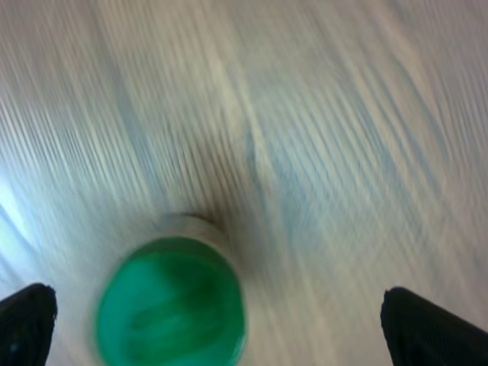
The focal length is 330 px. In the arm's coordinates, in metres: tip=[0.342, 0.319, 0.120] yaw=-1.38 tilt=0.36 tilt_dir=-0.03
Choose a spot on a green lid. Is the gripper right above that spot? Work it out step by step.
Green lid: at (162, 279)
Going straight down, the gripper lands at: (211, 218)
Gap right in the image ≈ -0.023 m
Gap up in the image ≈ -0.009 m
Image right, in the arm's axes = (cos(yaw), sin(yaw)) = (cos(-1.38), sin(-1.38)) = (0.190, -0.982)
Image up, in the arm's axes = (-sin(yaw), cos(yaw)) = (0.982, 0.190)
Move = gap right · image right + gap up · image up = -0.023 · (0.190, -0.982) + (-0.009) · (0.982, 0.190) = (-0.013, 0.021) m
New position = tip + move = (0.342, 0.319) + (-0.013, 0.021) = (0.329, 0.340) m
Length of the move = √((-0.013)² + 0.021²) = 0.025 m
Lined up (within 0.02 m)? 0.025 ≥ 0.02, so no
